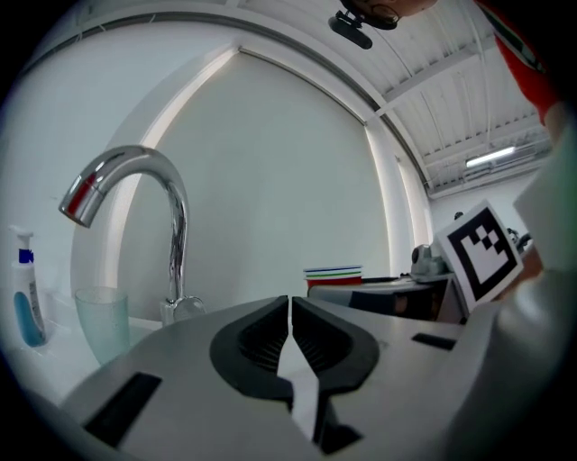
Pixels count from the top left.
### Say how far the surface at (313,167) is from the surface at (359,146).
Close to 76.3 centimetres.

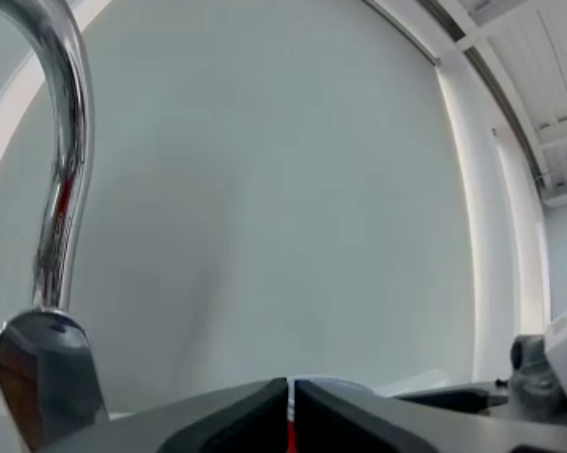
### Say how far the surface at (301,205) is from the surface at (290,112).
Close to 22.5 centimetres.

